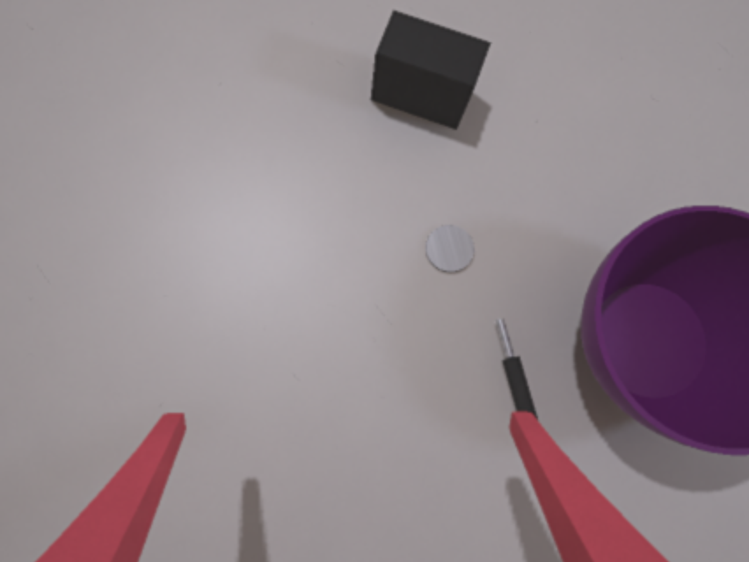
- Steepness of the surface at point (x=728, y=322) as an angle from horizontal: 59 degrees
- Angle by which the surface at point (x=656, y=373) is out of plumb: 90 degrees
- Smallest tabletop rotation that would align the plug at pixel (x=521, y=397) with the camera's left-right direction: 76 degrees
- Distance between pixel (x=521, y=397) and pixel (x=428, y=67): 147 mm
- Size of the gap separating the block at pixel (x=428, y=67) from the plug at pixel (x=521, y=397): 95 mm
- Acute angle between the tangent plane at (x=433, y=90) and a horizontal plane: 90 degrees
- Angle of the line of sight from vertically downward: 14 degrees
